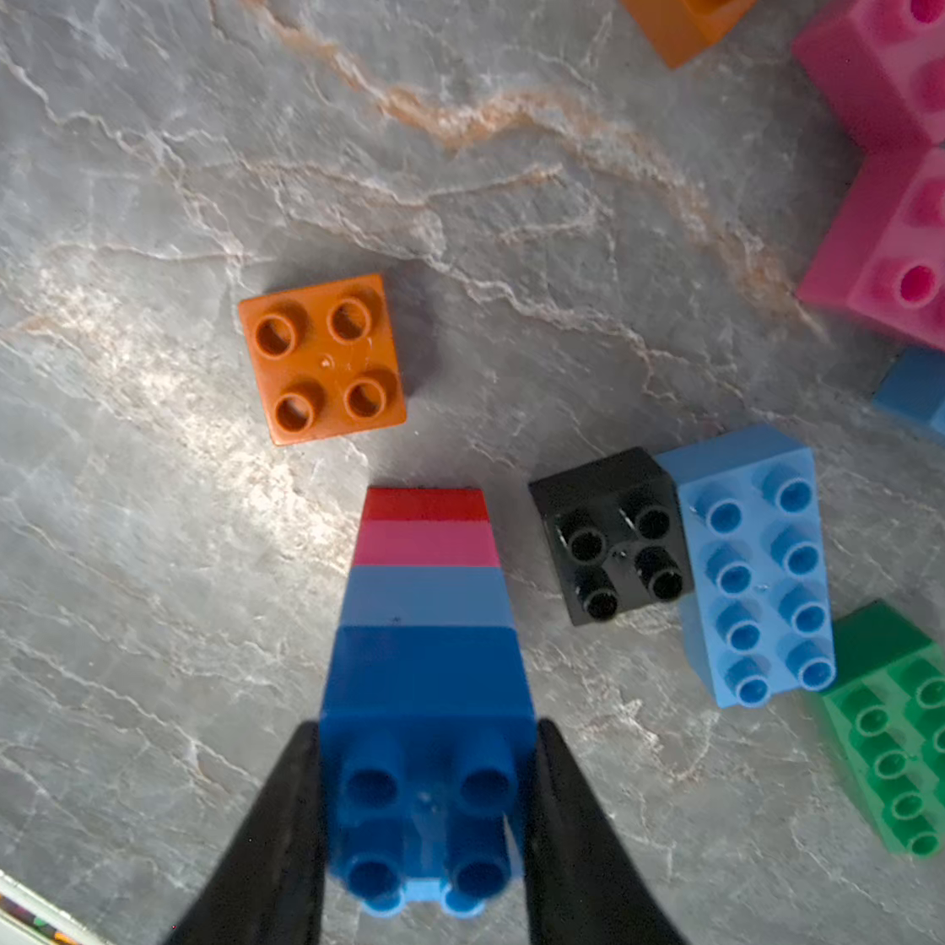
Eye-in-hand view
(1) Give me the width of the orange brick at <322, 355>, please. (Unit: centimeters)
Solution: 3.1 centimeters
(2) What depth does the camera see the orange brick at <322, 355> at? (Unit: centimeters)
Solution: 12.3 centimeters
